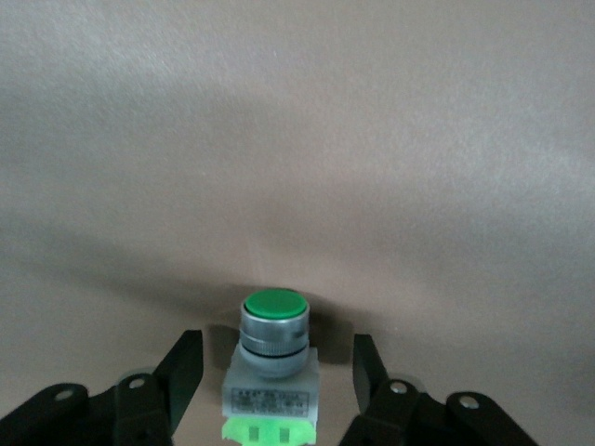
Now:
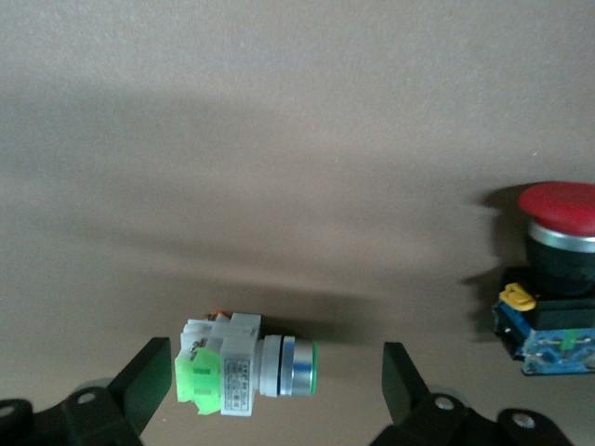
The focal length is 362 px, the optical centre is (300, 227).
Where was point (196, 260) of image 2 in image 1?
out of view
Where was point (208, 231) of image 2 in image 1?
out of view
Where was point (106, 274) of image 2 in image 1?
out of view
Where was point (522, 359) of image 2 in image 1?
out of view
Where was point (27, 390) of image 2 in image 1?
out of view
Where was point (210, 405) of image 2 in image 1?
out of view
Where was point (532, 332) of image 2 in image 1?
out of view
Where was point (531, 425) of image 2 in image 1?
on the gripper
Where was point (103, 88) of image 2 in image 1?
[58, 373]
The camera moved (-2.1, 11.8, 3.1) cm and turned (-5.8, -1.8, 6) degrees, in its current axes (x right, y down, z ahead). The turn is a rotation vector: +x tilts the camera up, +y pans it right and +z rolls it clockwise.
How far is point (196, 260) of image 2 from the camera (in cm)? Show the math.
Match in image 1: out of view, so can't triangulate
Estimated depth ≈ 16.9 cm
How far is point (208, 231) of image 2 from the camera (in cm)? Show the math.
Match in image 1: out of view, so can't triangulate
Estimated depth ≈ 16.4 cm
